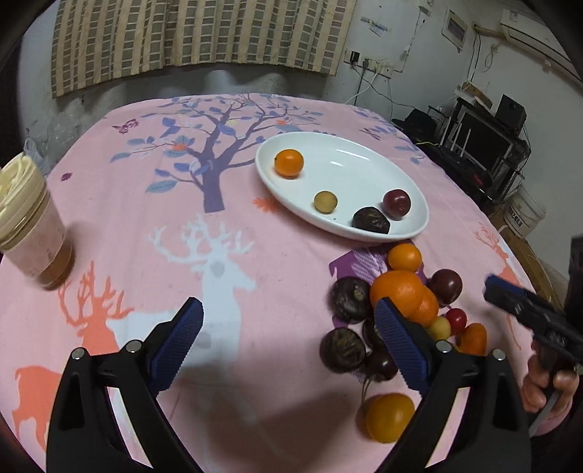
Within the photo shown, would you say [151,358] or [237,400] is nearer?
[151,358]

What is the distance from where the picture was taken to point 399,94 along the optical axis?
1070 mm

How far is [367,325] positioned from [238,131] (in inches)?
15.35

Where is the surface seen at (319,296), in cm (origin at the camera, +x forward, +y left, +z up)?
(19.5, -2.7, -5.1)

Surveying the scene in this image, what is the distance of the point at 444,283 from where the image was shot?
19.3 cm

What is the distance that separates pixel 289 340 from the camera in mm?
163

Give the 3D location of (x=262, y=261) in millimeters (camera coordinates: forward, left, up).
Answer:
(208, 24, -20)

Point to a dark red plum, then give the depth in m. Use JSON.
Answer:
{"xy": [396, 203], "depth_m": 0.265}

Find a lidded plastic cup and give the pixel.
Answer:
(27,218)

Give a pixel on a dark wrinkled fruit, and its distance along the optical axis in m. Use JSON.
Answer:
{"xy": [371, 219], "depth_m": 0.231}

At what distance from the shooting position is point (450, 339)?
17.6 cm

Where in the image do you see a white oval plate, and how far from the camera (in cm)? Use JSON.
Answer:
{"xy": [368, 164], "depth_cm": 36.9}

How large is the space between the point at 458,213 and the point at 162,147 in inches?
22.04

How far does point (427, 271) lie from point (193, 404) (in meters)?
0.281

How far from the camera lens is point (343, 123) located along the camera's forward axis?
547mm

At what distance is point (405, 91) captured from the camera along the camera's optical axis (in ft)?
3.469

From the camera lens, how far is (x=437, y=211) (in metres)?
0.335

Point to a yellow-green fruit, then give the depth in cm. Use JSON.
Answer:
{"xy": [325, 201], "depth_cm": 24.9}

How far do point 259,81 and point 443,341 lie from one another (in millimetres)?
1174

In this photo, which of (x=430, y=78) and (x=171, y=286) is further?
(x=430, y=78)

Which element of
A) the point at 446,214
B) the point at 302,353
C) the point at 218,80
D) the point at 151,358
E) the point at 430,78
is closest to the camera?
the point at 151,358

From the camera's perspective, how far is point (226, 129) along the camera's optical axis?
38.7 cm
